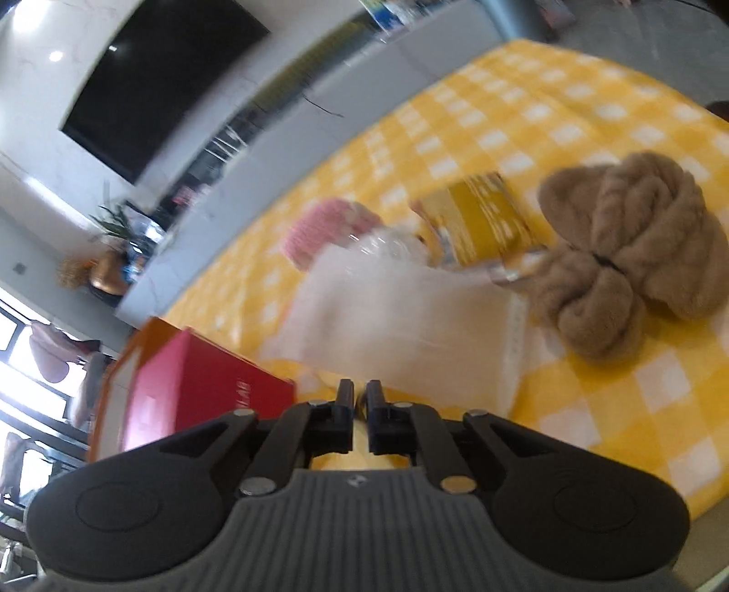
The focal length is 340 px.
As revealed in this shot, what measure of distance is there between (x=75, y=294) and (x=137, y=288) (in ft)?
2.27

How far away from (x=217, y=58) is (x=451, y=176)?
159.9 centimetres

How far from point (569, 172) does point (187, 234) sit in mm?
2020

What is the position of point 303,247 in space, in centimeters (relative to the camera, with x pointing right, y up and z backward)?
(-4.4, 4.7, -26.1)

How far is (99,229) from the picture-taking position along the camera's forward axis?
6.114 ft

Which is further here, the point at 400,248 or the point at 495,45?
the point at 495,45

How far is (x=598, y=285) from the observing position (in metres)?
0.13

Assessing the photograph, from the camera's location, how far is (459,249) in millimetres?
216

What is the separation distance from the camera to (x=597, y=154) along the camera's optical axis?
0.690ft

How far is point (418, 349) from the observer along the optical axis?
0.20 metres

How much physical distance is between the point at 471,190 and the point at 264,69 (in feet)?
5.56

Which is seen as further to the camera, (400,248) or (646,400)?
(400,248)

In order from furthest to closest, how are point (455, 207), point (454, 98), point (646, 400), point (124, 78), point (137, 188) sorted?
1. point (137, 188)
2. point (124, 78)
3. point (454, 98)
4. point (455, 207)
5. point (646, 400)

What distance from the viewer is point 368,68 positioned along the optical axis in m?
1.25

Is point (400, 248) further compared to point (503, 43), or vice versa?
point (503, 43)

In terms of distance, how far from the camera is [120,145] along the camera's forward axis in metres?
1.41

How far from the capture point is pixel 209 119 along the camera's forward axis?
1529mm

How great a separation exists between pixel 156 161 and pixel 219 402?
2.02m

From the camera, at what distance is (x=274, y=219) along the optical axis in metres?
0.52

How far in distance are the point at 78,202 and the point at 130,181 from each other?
568mm

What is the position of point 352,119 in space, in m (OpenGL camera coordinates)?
(-0.035, 0.891, -1.446)

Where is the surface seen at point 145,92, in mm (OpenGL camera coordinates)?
(-1101, 1109, -1232)

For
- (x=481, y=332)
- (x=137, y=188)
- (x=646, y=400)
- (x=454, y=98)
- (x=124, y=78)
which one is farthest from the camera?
(x=137, y=188)
